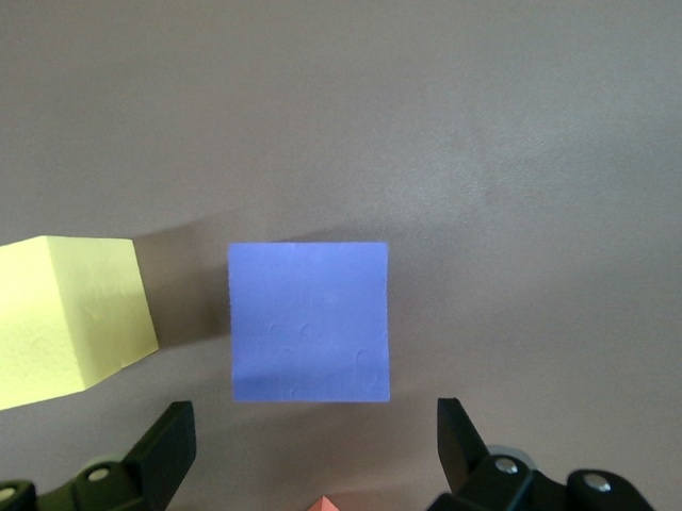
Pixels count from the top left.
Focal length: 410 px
- What is the true 3D distance from the point at 319,118 to the point at 595,170? Measure in inches. A rough figure will do.
= 6
- Straight-line distance, the point at 211,29 to the point at 360,178? Measure in inches. A rough figure will do.
= 4
- Need depth of the point at 211,29 from the camera. Measure in inches. A rough figure will do.
= 8
